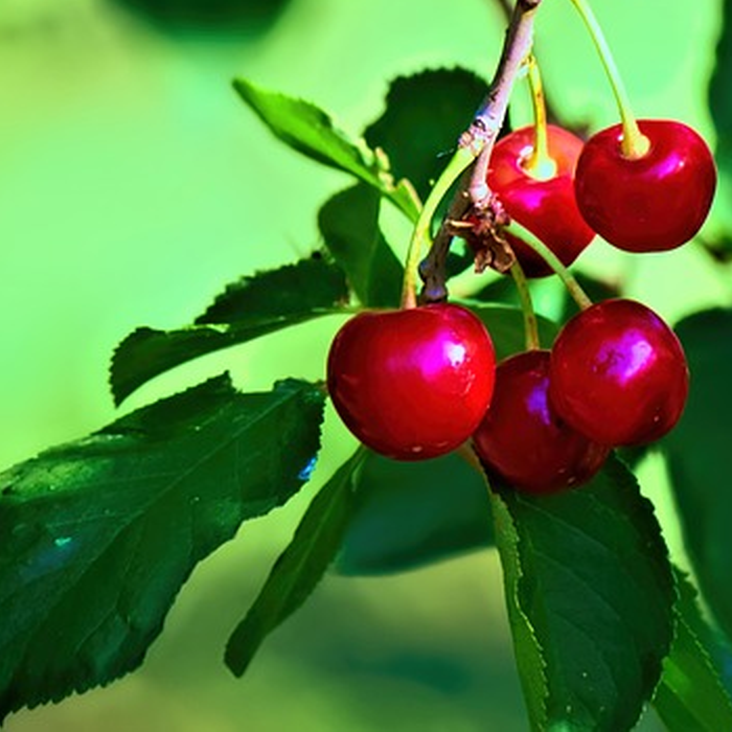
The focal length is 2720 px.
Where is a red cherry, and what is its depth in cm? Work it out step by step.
Location: (413, 379)
Endpoints: (329, 390), (492, 367)
Span in the image = sqrt((492 - 329)^2 + (390 - 367)^2) = 165 px
Physical span ≈ 2.0 cm
Distance from the camera = focal length * physical span / span in the image = 2720 * 2.0 / 165 = 33.0 cm
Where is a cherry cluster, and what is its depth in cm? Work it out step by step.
Location: (586, 358)
Endpoints: (423, 459), (699, 136)
Span in the image = sqrt((699 - 423)^2 + (459 - 136)^2) = 425 px
Physical span ≈ 5.2 cm
Distance from the camera = focal length * physical span / span in the image = 2720 * 5.2 / 425 = 33.3 cm
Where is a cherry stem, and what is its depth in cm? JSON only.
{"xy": [605, 55], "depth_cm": 33.1}
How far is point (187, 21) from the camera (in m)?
0.582
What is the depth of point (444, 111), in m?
0.389
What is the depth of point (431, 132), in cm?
38.9
